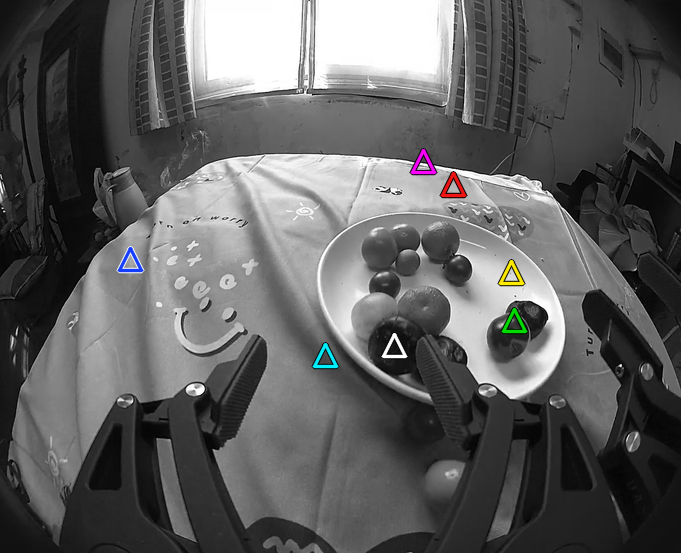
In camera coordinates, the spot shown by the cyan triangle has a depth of 194 millimeters.
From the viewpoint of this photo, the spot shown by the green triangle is 177 millimeters away.
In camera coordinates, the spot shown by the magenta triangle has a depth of 993 millimeters.
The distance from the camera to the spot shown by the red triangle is 472 millimeters.
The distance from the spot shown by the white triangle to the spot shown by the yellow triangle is 210 millimeters.
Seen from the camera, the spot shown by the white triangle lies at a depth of 161 millimeters.
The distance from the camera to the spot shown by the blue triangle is 254 millimeters.
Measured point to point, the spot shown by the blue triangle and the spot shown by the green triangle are 419 millimeters apart.
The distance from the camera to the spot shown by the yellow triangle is 271 millimeters.
